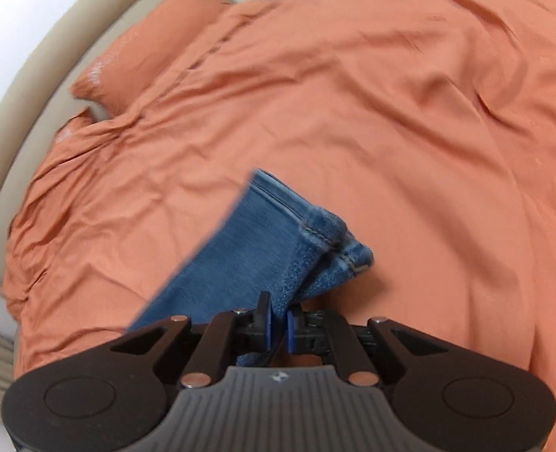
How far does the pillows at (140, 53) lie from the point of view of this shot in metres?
0.787

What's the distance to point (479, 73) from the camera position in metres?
0.186

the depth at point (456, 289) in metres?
0.145

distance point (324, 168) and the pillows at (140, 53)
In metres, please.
0.938

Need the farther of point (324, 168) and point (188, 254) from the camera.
point (188, 254)

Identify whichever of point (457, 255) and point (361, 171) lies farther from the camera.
point (361, 171)

